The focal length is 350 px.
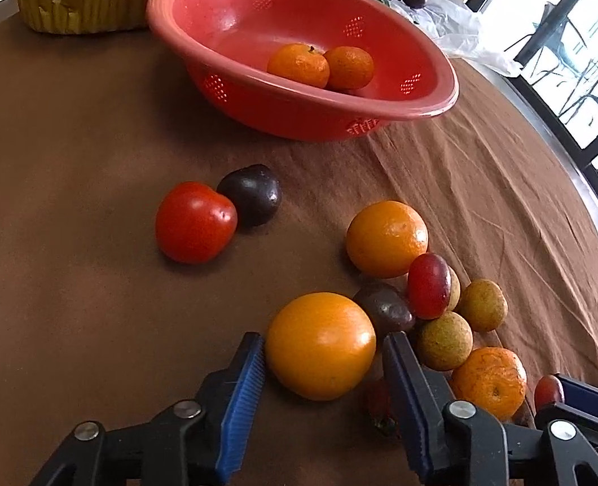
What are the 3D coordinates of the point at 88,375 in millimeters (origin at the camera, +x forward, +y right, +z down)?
(106, -79, 48)

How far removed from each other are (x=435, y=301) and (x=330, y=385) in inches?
2.26

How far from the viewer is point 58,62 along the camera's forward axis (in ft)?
0.58

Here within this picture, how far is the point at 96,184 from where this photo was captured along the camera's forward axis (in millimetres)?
145

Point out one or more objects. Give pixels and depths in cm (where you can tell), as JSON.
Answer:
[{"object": "large orange", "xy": [321, 345], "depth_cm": 10.7}, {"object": "dark plum", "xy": [386, 310], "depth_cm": 13.1}, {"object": "tomato", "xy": [195, 222], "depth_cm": 12.3}, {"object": "brown-clothed counter", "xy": [25, 232], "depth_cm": 12.2}, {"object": "mandarin", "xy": [490, 381], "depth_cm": 12.3}, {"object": "red basin", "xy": [304, 113]}]

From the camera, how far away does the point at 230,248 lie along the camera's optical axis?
0.15 meters

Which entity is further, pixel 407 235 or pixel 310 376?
pixel 407 235

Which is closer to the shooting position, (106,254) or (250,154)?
(106,254)

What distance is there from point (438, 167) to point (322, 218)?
112 millimetres

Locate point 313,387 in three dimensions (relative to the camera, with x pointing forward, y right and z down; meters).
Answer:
(0.109, 0.004, 0.048)

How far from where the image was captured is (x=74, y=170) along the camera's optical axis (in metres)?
0.14

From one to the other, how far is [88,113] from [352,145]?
0.16 meters

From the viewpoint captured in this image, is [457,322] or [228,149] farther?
[228,149]

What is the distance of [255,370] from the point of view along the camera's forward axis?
102 mm

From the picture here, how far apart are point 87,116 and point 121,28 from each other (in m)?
0.10

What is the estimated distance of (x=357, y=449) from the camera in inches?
4.76

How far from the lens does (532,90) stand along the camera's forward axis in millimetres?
1804

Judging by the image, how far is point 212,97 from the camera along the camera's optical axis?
6.63 inches
